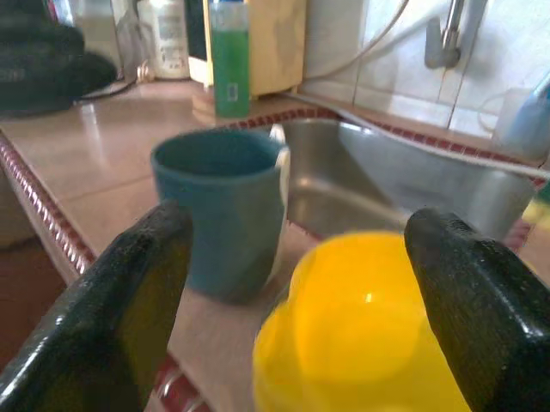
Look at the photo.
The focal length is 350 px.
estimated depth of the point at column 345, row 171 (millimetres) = 649
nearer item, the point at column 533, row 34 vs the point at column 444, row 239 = point at column 444, row 239
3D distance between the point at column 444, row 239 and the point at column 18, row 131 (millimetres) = 618
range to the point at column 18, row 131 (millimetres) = 514
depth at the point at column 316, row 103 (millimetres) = 682
